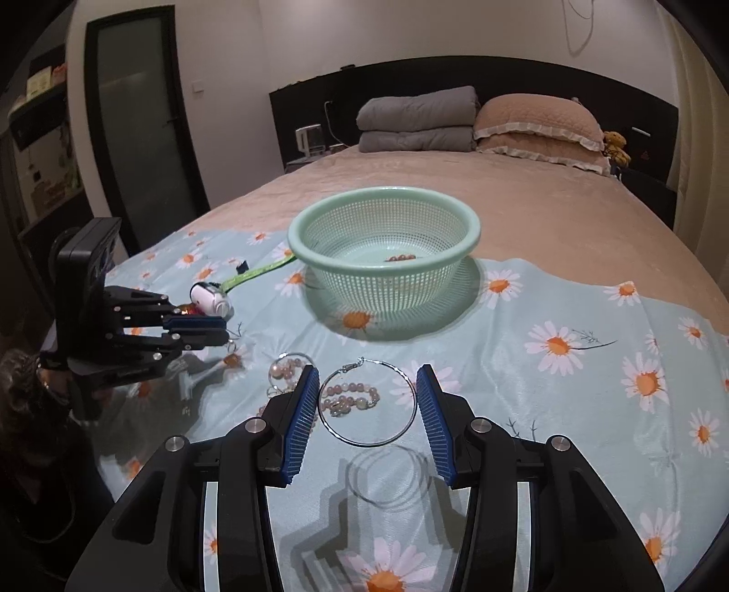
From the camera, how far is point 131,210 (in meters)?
1.22

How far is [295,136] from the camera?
1.98 m

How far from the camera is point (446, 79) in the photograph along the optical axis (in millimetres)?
1219

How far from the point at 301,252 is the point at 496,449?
0.747 feet

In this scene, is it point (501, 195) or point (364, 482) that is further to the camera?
point (501, 195)

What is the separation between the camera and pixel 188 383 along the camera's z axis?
23.4 cm

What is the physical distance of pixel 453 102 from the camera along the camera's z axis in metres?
1.04

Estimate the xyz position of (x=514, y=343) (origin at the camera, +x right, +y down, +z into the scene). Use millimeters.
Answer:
(135, 36, 223)

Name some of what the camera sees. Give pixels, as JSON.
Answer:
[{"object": "hoop earring", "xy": [367, 401]}]

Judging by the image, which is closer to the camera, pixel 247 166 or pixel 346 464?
pixel 346 464

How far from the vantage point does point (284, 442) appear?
0.234 ft

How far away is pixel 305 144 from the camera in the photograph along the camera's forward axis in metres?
1.65

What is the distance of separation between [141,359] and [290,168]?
1892mm

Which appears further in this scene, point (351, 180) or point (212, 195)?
point (212, 195)

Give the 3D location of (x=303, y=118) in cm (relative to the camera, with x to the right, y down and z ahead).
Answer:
(-47.9, -146.9, 184.2)

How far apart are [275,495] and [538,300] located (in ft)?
0.97

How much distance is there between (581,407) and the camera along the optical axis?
16.0 centimetres

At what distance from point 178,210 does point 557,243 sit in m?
2.02
